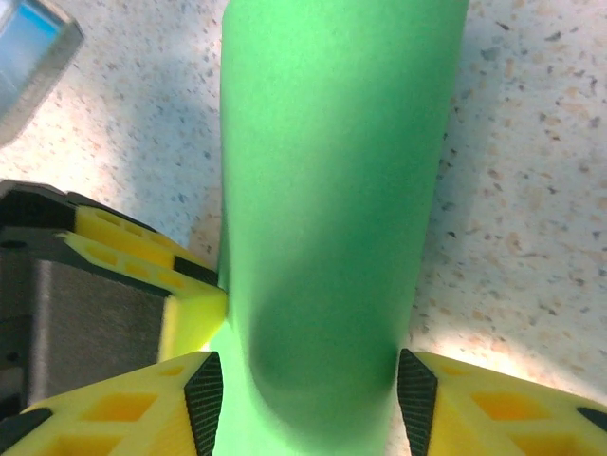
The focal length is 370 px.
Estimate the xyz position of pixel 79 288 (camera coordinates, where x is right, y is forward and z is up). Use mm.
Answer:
(-62, 101, -15)

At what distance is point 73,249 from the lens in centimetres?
10.9

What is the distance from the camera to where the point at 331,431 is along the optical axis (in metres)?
0.107

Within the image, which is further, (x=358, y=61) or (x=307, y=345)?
(x=307, y=345)

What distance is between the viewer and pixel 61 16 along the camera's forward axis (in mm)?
93

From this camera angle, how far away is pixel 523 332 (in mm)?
102

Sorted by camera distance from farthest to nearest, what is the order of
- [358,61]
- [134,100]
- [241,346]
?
1. [134,100]
2. [241,346]
3. [358,61]

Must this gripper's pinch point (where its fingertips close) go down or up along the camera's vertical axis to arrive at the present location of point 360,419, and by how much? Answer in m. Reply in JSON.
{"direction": "down", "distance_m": 0.020}

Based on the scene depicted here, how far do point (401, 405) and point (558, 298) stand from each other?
0.050 meters

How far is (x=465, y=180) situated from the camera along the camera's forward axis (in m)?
0.107

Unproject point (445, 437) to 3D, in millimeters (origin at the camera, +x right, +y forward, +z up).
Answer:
(25, 65, -36)

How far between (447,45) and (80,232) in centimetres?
13.5

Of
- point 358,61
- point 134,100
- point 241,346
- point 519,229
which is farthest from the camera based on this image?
point 134,100

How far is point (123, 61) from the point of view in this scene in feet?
0.641

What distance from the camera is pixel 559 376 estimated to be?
9.8cm

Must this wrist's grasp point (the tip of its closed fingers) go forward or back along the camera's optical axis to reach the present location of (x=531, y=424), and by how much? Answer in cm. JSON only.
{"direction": "back", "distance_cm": 3.5}

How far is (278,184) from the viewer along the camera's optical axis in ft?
0.309

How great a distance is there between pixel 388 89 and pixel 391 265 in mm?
43

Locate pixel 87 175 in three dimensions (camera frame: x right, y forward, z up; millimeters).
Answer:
(-132, 224, 34)

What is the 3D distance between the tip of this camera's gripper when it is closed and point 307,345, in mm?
9

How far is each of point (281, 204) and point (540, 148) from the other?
0.228ft

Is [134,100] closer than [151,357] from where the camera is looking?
No

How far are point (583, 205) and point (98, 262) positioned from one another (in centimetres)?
13.3

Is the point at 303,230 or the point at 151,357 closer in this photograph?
the point at 303,230

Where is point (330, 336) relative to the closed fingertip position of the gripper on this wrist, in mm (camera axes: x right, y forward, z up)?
(5, 6, 7)

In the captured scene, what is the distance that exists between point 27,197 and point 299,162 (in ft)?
0.340

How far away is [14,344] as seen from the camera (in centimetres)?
10.2
